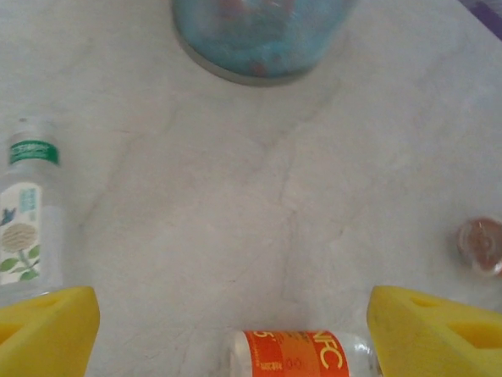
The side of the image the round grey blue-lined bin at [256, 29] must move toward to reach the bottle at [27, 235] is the left.
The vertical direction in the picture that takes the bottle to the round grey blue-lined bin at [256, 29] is up.
